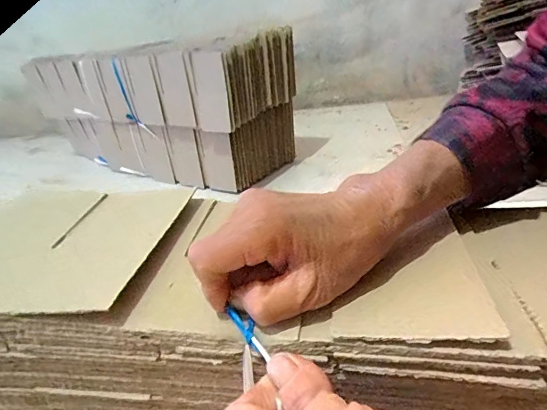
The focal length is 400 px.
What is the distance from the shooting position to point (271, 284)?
20.5 centimetres

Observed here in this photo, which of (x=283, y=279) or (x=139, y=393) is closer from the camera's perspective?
(x=283, y=279)

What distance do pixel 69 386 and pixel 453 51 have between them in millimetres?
1566

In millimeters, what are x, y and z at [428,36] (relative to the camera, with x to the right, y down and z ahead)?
(539, -587, 1395)

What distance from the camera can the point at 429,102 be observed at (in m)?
1.446

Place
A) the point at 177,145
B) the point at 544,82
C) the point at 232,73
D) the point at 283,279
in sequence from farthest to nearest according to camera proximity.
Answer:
1. the point at 177,145
2. the point at 232,73
3. the point at 544,82
4. the point at 283,279

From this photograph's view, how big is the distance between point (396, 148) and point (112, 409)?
945mm

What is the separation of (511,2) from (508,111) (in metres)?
1.021

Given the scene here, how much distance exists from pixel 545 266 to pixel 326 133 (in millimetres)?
1079

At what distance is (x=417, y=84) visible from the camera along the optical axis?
144.2 centimetres

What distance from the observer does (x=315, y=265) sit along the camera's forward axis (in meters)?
0.201

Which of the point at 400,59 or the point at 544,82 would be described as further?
the point at 400,59

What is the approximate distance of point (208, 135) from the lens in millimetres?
851

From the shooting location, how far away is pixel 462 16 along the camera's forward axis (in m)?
1.404

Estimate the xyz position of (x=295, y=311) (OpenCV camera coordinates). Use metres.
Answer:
(0.011, 0.054, 0.204)

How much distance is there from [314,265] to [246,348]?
5.7 centimetres

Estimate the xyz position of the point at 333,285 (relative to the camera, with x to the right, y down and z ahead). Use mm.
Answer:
(31, 41, 206)

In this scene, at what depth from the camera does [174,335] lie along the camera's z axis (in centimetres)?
21.3

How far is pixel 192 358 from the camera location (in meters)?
0.218

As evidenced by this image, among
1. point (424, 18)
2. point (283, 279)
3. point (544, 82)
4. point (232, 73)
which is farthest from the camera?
point (424, 18)

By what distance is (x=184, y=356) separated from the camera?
0.715 feet

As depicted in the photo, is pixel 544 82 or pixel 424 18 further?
pixel 424 18

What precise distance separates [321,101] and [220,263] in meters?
1.328
